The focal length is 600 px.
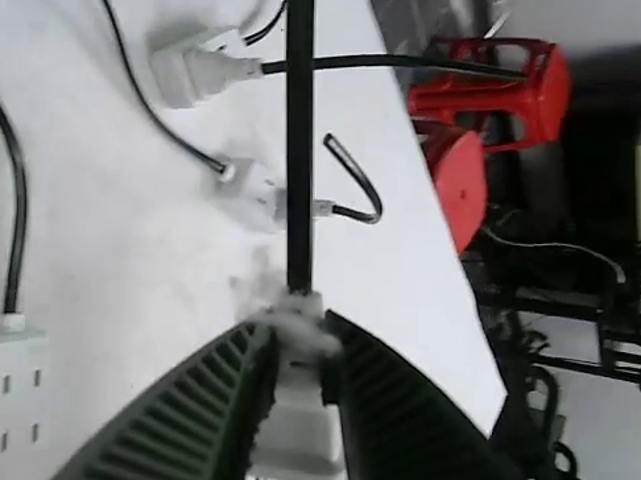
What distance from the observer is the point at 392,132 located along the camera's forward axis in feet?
1.56

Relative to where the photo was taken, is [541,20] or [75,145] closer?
[75,145]

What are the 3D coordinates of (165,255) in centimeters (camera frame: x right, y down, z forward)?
(-8.0, 0.8, 31.0)

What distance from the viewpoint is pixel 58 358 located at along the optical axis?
0.27 meters

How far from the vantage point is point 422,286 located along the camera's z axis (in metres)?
0.56

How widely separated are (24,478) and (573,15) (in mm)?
2038

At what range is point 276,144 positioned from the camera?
14.34 inches

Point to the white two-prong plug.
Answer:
[294, 430]

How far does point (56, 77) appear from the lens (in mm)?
252

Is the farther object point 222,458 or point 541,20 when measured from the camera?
point 541,20

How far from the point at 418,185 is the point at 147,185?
0.28 metres

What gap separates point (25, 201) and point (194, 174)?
93 millimetres

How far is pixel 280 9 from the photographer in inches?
13.65

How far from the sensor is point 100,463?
0.09 meters

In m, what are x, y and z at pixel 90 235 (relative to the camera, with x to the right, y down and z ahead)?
(-0.106, -0.002, 0.275)

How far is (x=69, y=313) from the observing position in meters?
0.27

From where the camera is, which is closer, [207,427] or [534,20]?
[207,427]

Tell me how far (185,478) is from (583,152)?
2162 mm
